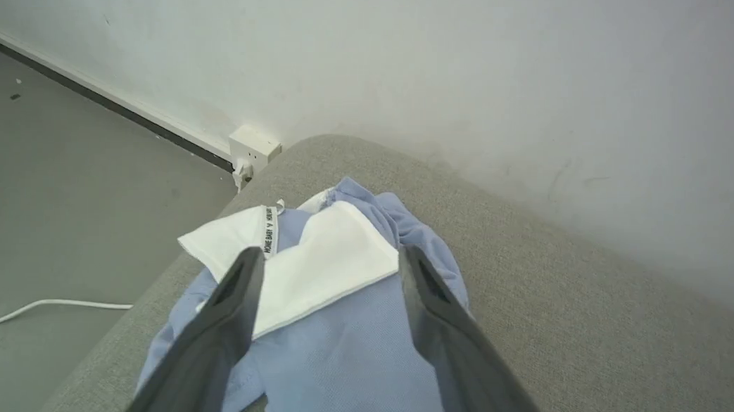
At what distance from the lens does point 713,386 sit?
30.3cm

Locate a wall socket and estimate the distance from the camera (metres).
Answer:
(252, 148), 0.683 metres

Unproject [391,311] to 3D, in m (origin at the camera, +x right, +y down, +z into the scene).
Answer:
(0.015, 0.065, 0.215)

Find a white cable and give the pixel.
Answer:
[3,319]

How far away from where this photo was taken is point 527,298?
322mm

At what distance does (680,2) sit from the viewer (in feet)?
0.98

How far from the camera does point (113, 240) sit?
0.69 metres

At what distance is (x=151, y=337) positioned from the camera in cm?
26.3

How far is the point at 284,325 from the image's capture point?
198 millimetres

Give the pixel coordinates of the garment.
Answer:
(347, 383)

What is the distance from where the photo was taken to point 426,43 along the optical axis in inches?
16.79

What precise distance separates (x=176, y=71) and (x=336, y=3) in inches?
17.49

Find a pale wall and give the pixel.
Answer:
(459,67)

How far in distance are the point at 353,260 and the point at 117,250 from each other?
0.68 m

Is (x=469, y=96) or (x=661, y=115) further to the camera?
(x=469, y=96)

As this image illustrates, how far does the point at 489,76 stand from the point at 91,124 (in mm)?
997

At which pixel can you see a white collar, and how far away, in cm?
(326, 272), 21.3 cm

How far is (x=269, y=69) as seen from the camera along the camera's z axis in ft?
1.88

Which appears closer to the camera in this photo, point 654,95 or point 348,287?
point 348,287

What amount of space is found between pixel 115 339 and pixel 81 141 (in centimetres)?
81.8

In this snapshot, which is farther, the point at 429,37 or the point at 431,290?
the point at 429,37

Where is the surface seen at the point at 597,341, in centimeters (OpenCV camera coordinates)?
(19.9, 11.8, 30.7)
